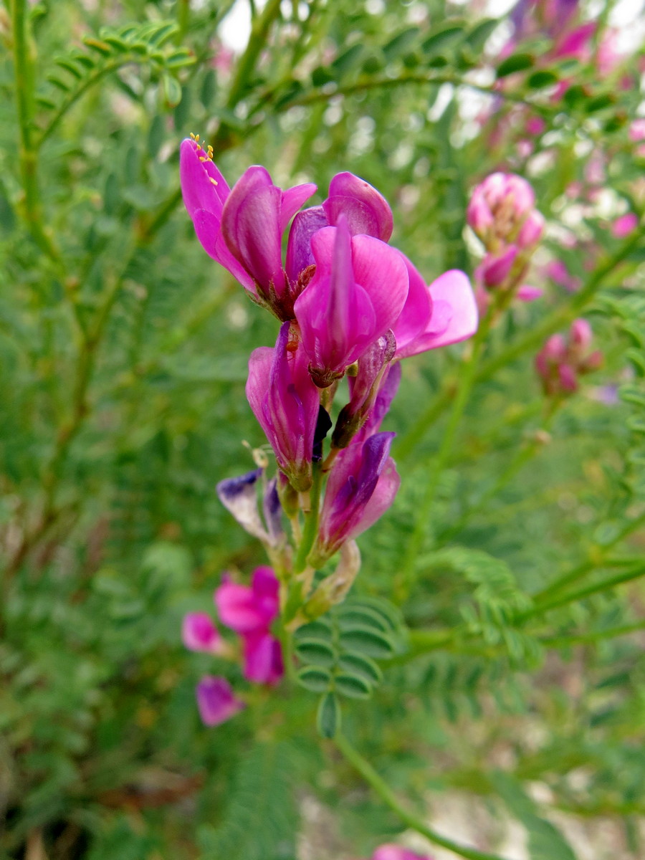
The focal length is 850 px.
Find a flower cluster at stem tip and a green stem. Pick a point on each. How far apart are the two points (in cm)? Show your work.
Flower cluster at stem tip: pixel (304, 377), depth ≈ 7.4 cm
Green stem: pixel (441, 461), depth ≈ 11.1 cm
Gap in the image plane ≈ 1.9 cm
Depth gap = 11.1 - 7.4 = 3.7 cm
Straight-line distance = √(gap in the image plane² + depth gap²) = √(1.9² + 3.7²) = 4.2 cm
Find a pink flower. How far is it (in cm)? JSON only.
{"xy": [241, 222], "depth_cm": 6.9}
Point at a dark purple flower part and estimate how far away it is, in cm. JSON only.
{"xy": [285, 405], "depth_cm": 7.4}
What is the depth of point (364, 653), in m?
0.094
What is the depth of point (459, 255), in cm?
13.8
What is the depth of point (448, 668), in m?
0.155
